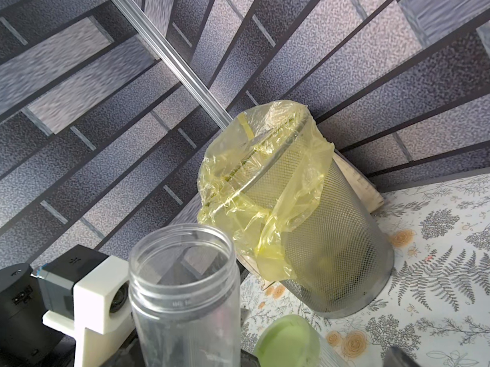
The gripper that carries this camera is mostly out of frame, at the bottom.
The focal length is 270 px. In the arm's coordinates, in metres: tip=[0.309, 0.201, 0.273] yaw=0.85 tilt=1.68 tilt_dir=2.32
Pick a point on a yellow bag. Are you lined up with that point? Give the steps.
Yellow bag: pixel (267, 162)
Going straight down, the gripper lands: below the image
Error right in the image: about 0.028 m
Error up in the image: about 0.265 m
Image right, in the arm's axes = (cos(yaw), sin(yaw)) = (cos(0.85), sin(0.85)) = (0.660, 0.751)
Image up, in the arm's axes = (-sin(yaw), cos(yaw)) = (-0.751, 0.660)
Move = error right * image right + error up * image up = 0.028 * (0.660, 0.751) + 0.265 * (-0.751, 0.660) = (-0.181, 0.196) m
New position = tip + move = (0.309, 0.201) + (-0.181, 0.196) = (0.128, 0.397) m
Distance to move = sqrt((-0.181)^2 + 0.196^2) = 0.267 m
Lined up (within 0.02 m)? 0.267 >= 0.02, so no
